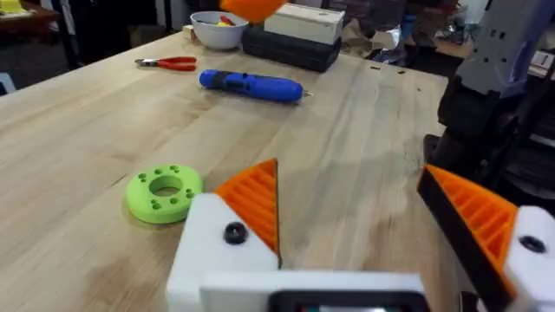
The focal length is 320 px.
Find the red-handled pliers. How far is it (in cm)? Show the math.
Pixel: (172, 63)
Edges: (137, 63), (192, 63)
Apparent size = 192 - 137 = 55 px
Actual size ≈ 11.8 cm
Distance from the camera = focal length × actual size / apparent size = 320 × 11.8 / 55 = 68.7 cm
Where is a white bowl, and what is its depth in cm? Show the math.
Pixel: (218, 37)
Edges: (194, 30), (244, 30)
Apparent size = 244 - 194 = 50 px
Actual size ≈ 12.4 cm
Distance from the camera = focal length × actual size / apparent size = 320 × 12.4 / 50 = 79.4 cm
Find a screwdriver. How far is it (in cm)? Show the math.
Pixel: (276, 89)
Edges: (199, 78), (311, 93)
Apparent size = √((311 - 199)² + (93 - 78)²) = 113 px
Actual size ≈ 23.4 cm
Distance from the camera = focal length × actual size / apparent size = 320 × 23.4 / 113 = 66.3 cm
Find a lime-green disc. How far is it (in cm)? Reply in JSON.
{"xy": [165, 186], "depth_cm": 39.4}
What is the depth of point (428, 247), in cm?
36.8
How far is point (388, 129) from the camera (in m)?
0.589
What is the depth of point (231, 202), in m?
0.156
